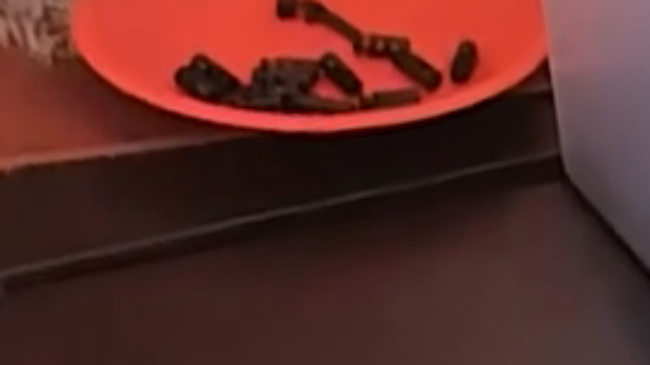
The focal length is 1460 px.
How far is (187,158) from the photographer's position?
56.9cm

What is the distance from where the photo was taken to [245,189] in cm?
54.9

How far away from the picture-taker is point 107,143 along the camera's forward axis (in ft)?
1.871

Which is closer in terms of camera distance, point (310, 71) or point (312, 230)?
point (312, 230)

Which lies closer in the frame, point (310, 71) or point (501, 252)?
point (501, 252)

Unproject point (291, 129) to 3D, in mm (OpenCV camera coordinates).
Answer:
(-12, -20, 547)

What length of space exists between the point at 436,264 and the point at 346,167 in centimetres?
5.1

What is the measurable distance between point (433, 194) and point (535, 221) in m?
0.041

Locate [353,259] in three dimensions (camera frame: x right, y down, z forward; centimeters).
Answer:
(1.1, 2.8, 53.3)

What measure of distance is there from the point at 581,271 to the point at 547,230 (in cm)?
2.1

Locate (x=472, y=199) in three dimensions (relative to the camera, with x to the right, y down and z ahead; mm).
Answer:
(56, 6, 554)

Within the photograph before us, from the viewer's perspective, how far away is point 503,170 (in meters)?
0.564

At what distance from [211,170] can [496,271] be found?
0.118m

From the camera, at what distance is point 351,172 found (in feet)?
1.803

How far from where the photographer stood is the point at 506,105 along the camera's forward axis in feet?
1.862

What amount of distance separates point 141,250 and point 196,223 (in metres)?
0.023

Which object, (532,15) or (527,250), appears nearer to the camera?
(527,250)

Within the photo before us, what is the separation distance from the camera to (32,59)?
2.048 feet

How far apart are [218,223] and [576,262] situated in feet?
0.429

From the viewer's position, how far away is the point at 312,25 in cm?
65.0

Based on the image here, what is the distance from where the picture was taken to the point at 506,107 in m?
0.566
